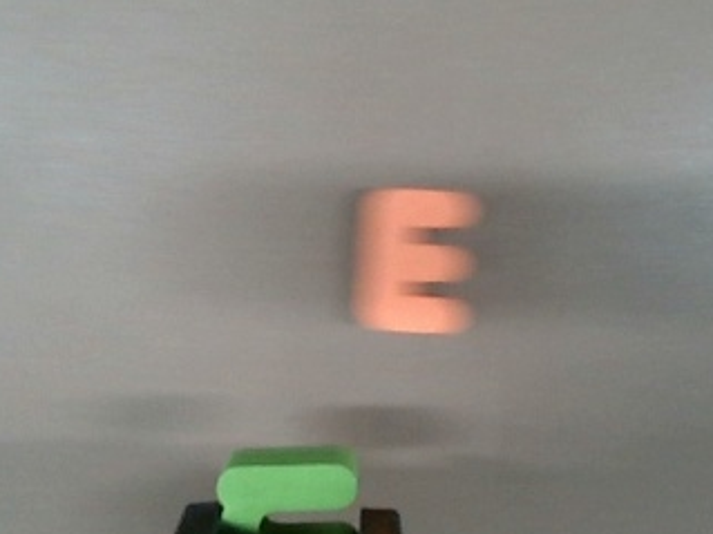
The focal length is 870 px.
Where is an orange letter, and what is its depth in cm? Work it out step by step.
Location: (398, 267)
Opposite edges: (412, 332), (420, 189)
Size in pixels = √((420 − 412)² + (332 − 189)²) = 143 px
Physical size ≈ 3.1 cm
Distance from the camera = focal length × physical size / size in pixels = 870 × 3.1 / 143 = 18.9 cm
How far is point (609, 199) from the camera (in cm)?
19.8
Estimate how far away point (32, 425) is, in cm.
19.7
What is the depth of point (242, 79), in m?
0.193
